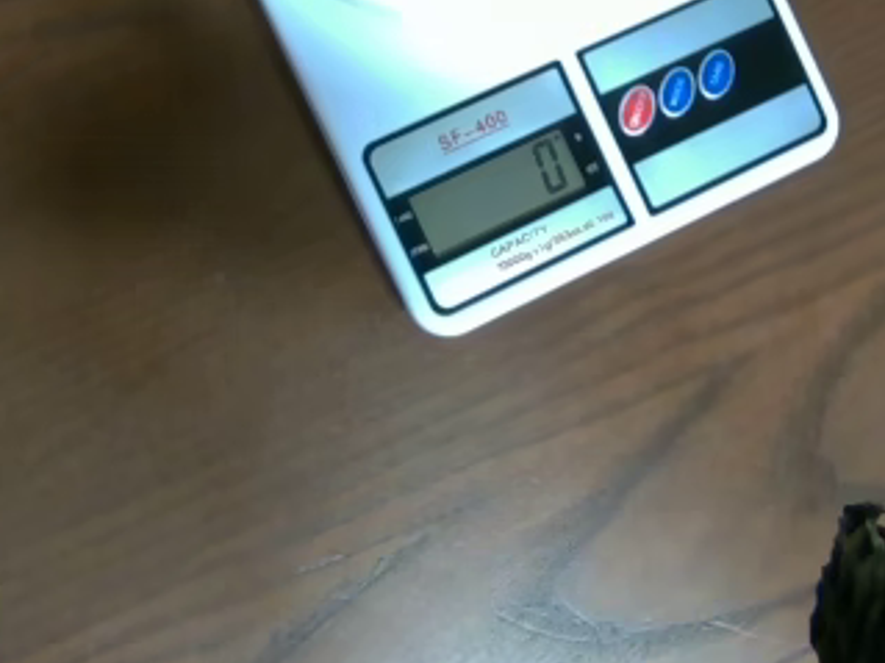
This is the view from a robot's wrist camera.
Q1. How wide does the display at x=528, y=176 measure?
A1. Around 2.1 centimeters, I'd say.

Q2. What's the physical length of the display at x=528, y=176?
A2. 5.0 centimeters.

